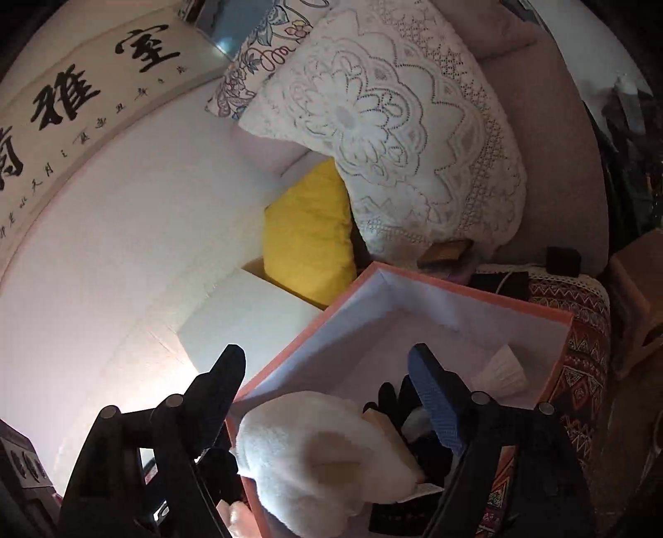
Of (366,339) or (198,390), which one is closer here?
(198,390)

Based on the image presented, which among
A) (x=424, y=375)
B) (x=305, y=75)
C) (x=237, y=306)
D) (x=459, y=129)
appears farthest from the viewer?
(x=237, y=306)

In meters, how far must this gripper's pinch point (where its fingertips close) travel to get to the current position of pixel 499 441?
0.094

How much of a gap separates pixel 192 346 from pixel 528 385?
0.728 m

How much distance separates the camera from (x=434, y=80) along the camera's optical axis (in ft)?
0.824

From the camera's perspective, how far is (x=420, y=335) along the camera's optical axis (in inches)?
14.55

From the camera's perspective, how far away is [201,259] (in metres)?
0.724

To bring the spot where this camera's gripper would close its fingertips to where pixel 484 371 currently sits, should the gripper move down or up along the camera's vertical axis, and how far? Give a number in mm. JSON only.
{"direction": "down", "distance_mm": 69}

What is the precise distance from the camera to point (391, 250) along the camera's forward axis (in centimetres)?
57.6

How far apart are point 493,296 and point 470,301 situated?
0.028 meters

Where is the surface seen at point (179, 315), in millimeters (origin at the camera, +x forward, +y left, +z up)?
(687, 449, -103)

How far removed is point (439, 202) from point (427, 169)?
65 millimetres

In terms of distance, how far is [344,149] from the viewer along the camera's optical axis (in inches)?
18.01

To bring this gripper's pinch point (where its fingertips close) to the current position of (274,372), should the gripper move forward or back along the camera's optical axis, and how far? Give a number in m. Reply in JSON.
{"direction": "forward", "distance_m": 0.219}

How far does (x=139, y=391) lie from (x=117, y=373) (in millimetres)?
94

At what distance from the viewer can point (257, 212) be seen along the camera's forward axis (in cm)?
81.3

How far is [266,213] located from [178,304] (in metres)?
0.392

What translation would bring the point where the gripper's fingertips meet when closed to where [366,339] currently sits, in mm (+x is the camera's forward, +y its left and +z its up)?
(283, -67, -61)

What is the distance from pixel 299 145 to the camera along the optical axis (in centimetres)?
58.0

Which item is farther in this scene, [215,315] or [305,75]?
[215,315]

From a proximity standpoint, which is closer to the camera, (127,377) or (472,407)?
(472,407)

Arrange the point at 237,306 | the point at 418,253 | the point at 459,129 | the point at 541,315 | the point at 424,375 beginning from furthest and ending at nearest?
the point at 237,306
the point at 418,253
the point at 459,129
the point at 541,315
the point at 424,375

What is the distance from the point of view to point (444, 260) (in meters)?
0.425

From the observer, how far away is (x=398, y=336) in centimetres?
39.9

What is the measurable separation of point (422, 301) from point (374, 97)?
325 millimetres

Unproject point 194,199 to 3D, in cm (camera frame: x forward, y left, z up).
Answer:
(70.1, 41.1, 25.9)

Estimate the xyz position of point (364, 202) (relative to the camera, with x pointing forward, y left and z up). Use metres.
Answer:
(0.537, -0.086, 0.174)
